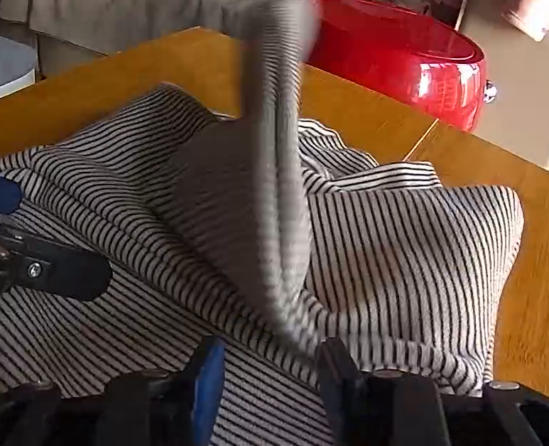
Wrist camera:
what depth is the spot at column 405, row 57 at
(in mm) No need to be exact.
515 millimetres.

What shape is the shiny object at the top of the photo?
It is rounded, with smoothly curved sides.

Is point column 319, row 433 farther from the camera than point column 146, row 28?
Nope.

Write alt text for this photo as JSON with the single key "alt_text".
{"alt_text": "Striped fabric bunched up on a wooden surface, with black gripper parts in the foreground and a shiny red object behind."}

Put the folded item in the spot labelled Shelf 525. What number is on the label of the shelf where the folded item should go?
Shelf 525

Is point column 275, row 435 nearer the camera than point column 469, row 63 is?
Yep.

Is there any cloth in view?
Yes, there is cloth in view.

